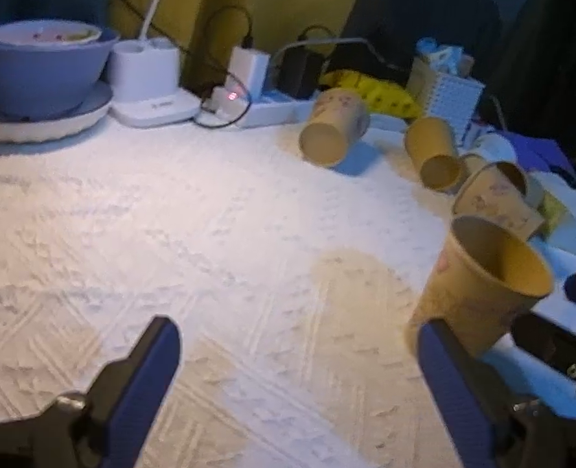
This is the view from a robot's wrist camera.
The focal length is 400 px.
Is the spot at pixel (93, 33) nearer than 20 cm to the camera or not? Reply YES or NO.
NO
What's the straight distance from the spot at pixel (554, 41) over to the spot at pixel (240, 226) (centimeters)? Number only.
120.2
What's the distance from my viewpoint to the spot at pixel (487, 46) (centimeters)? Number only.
82.3
